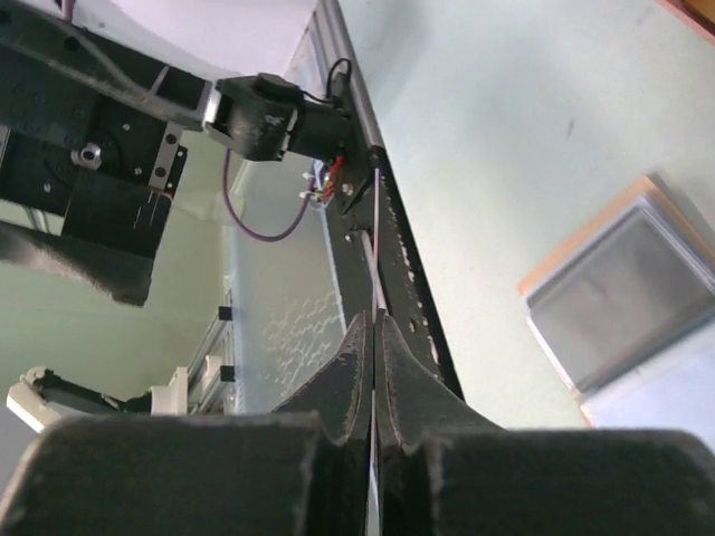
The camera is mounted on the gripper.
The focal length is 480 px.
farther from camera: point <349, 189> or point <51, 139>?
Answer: point <349, 189>
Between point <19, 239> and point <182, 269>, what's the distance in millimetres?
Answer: 1443
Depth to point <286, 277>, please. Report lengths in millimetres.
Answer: 695
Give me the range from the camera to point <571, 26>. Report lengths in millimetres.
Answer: 314
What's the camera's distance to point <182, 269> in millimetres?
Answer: 1619
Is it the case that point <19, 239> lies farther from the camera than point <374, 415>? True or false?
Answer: true
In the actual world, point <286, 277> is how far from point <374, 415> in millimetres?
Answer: 627
